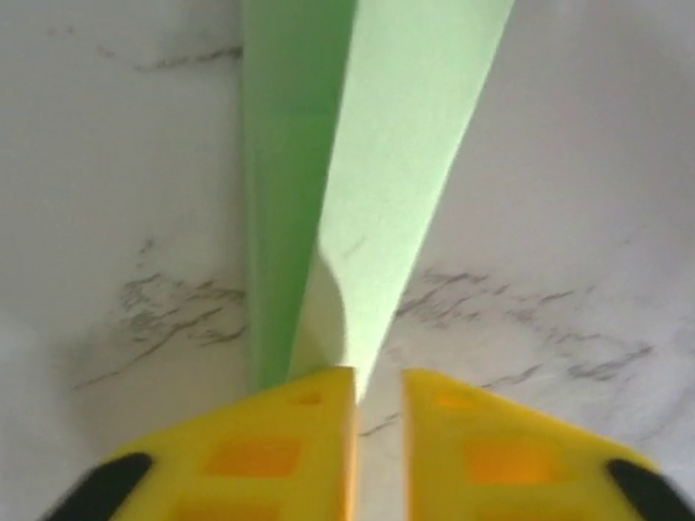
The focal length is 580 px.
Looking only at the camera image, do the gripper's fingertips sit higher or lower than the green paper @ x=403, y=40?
lower
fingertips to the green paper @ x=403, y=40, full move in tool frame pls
right 3 millimetres, up 52 millimetres, forward 29 millimetres
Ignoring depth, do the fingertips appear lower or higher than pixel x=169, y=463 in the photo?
higher
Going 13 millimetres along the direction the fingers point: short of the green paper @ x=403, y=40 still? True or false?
true
